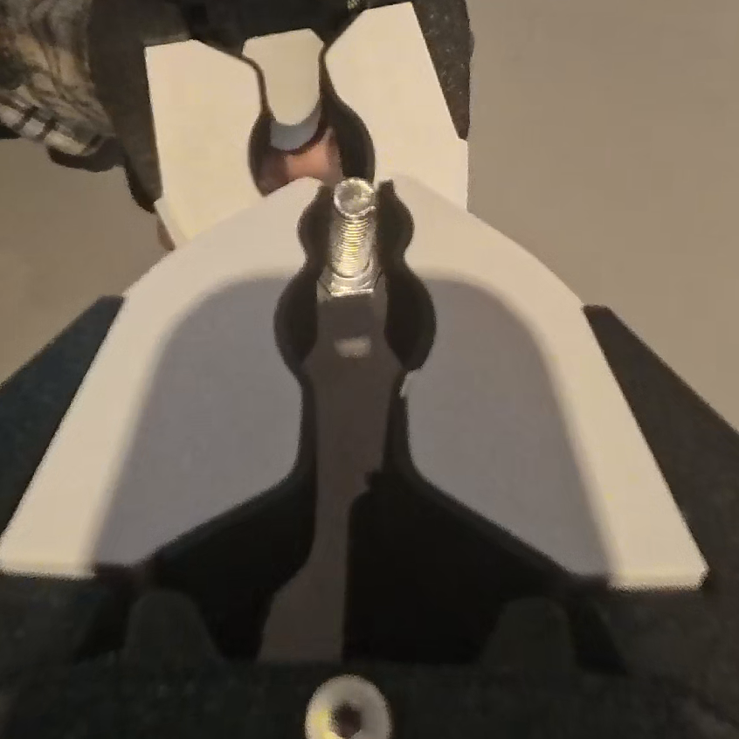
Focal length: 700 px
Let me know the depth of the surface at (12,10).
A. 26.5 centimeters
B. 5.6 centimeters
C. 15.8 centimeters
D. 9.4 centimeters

A.

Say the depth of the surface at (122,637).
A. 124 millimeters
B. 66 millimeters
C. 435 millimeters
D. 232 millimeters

B.

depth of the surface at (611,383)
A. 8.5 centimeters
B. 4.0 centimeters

A.

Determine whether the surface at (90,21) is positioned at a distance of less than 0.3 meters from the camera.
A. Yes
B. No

A.

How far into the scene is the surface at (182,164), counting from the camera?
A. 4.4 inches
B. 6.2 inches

B.

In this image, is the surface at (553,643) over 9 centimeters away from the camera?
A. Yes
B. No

B.

